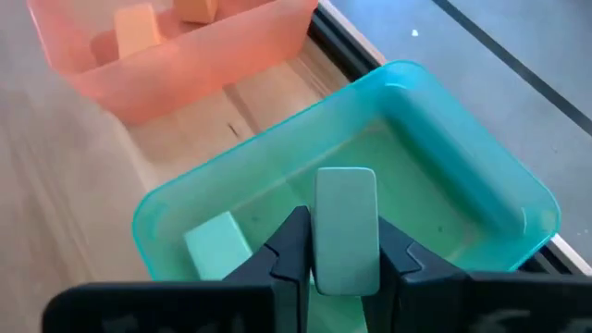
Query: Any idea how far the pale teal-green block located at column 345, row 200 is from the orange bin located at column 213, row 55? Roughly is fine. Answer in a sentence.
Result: Measured point to point, the pale teal-green block located at column 345, row 200 and the orange bin located at column 213, row 55 are 18 cm apart.
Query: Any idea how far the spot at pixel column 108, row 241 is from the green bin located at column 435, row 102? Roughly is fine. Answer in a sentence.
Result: Measured point to point, the spot at pixel column 108, row 241 and the green bin located at column 435, row 102 are 23 cm apart.
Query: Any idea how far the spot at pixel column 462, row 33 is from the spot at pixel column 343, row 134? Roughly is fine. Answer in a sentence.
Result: Measured point to point, the spot at pixel column 462, row 33 and the spot at pixel column 343, row 134 are 125 cm apart.
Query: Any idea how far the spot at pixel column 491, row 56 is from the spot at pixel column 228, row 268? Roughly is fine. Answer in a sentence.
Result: Measured point to point, the spot at pixel column 491, row 56 and the spot at pixel column 228, row 268 are 135 cm apart.
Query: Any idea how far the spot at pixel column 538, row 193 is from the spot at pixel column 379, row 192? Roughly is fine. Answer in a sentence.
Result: Measured point to point, the spot at pixel column 538, row 193 and the spot at pixel column 379, row 192 are 9 cm apart.
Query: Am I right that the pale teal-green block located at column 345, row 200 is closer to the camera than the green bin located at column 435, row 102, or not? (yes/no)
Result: Yes.
